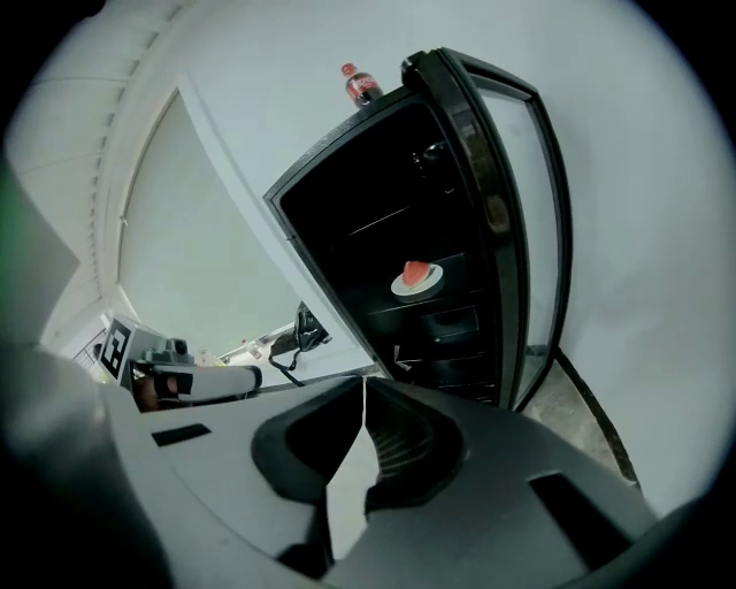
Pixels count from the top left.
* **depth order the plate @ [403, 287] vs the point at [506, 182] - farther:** plate @ [403, 287]
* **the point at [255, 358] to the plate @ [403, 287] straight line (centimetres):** 148
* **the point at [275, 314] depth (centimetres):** 108
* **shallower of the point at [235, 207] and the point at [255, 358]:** point at [235, 207]
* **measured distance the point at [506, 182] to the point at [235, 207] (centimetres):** 108
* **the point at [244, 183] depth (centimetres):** 64
